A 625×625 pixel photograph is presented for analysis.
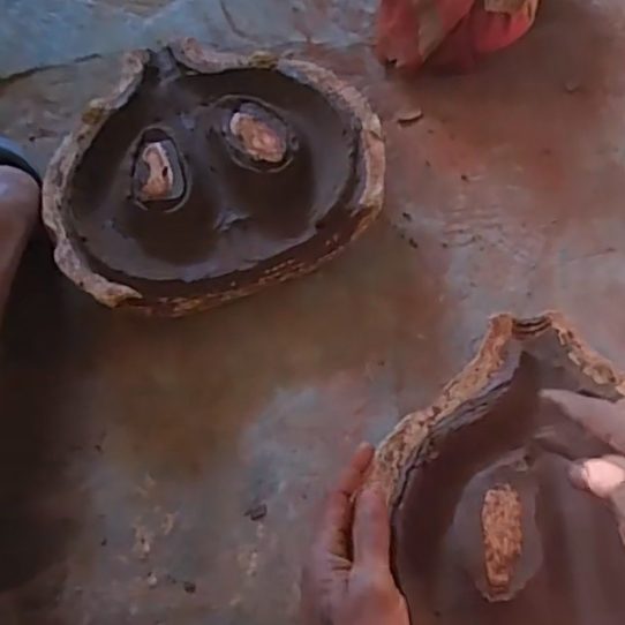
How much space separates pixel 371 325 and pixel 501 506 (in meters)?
0.179

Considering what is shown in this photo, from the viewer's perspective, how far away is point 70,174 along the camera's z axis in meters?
0.551

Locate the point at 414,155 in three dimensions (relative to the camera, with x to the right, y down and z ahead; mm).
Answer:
(95, -147, 614)

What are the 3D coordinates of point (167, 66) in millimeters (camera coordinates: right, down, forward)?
(-134, -228, 609)

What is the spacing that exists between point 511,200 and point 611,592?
32.9cm

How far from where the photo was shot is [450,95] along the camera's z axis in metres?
0.645

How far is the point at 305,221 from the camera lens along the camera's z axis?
0.540 m

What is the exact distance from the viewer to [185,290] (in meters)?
0.513

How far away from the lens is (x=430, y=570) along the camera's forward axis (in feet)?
1.396

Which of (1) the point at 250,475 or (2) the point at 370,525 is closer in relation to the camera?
(2) the point at 370,525

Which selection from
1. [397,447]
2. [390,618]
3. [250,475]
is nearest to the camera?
[390,618]

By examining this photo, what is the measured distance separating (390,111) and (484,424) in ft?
1.087

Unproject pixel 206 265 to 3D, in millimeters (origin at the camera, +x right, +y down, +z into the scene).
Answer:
(-82, -36, 513)

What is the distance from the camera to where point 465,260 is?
1.868 ft

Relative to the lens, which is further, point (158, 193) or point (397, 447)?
point (158, 193)

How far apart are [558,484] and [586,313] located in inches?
6.54

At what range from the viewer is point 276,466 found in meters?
0.498

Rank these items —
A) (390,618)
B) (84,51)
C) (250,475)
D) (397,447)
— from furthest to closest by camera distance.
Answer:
1. (84,51)
2. (250,475)
3. (397,447)
4. (390,618)

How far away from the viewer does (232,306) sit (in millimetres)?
548

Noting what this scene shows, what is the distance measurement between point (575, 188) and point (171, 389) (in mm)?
398

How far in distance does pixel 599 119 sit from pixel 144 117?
0.426 m

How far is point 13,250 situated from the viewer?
499 mm

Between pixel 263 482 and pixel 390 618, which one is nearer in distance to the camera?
pixel 390 618
